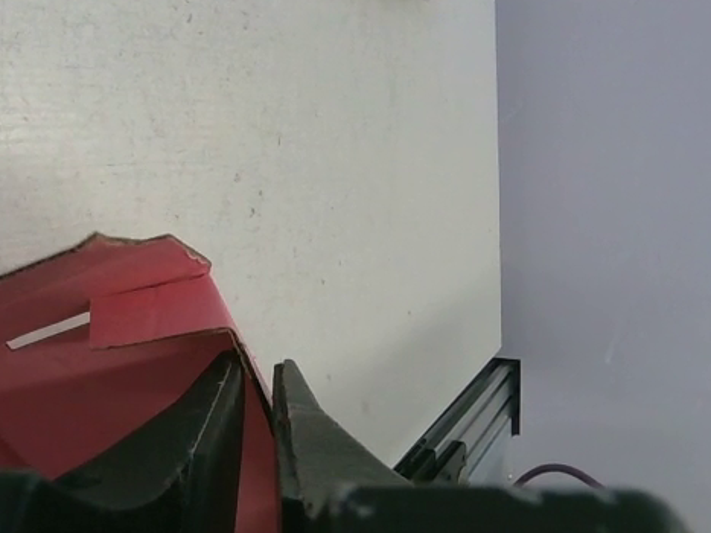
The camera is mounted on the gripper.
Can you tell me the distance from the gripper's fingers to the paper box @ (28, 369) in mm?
The gap is 60 mm.
